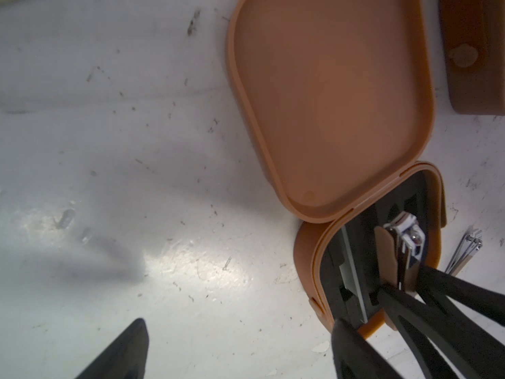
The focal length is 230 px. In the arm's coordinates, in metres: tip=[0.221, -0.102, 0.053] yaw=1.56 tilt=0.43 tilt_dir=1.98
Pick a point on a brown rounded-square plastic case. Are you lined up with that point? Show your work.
Brown rounded-square plastic case: pixel (328, 69)
Where the gripper would land: (216, 278)
Offset right in the image ≈ 0.056 m
Offset up in the image ≈ 0.101 m
Image right, in the arm's axes = (cos(yaw), sin(yaw)) = (cos(1.56), sin(1.56)) = (0.011, 1.000)
Image up, in the arm's axes = (-sin(yaw), cos(yaw)) = (-1.000, 0.011)
Move = offset right × image right + offset up × image up = 0.056 × (0.011, 1.000) + 0.101 × (-1.000, 0.011) = (-0.100, 0.057) m
Target = tip + move = (0.221, -0.102) + (-0.100, 0.057) = (0.121, -0.045) m
Length of the move = √((-0.100)² + 0.057²) = 0.115 m
Lined up (within 0.02 m)? 0.115 ≥ 0.02, so no
